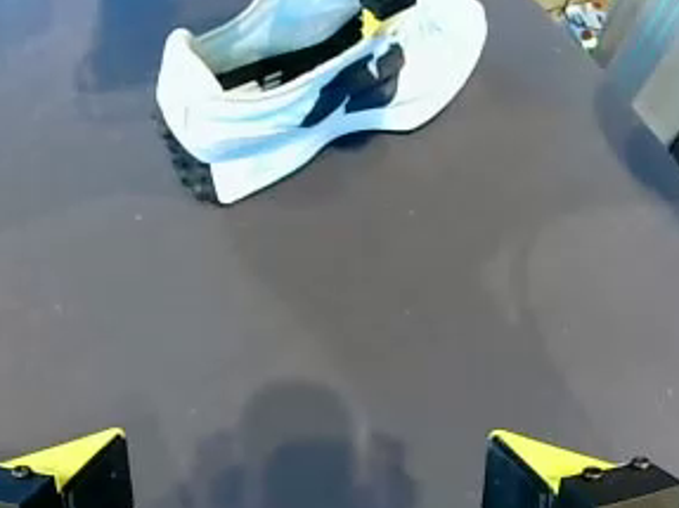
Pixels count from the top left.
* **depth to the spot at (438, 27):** 35.3 centimetres
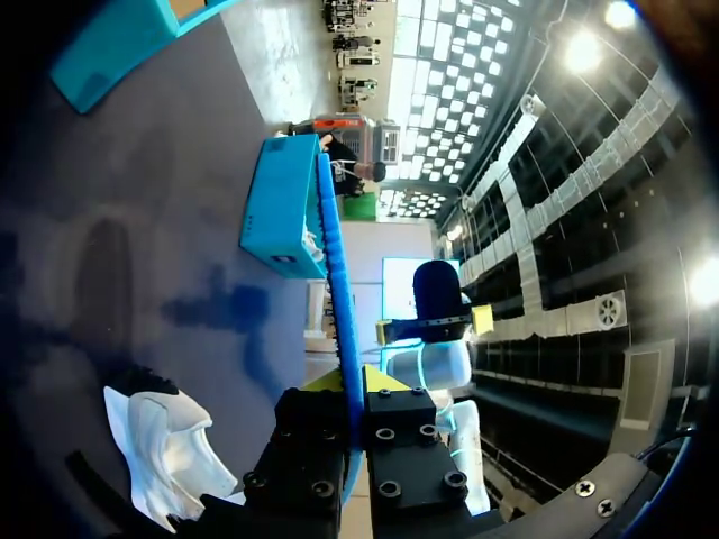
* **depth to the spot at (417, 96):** 535.7 centimetres
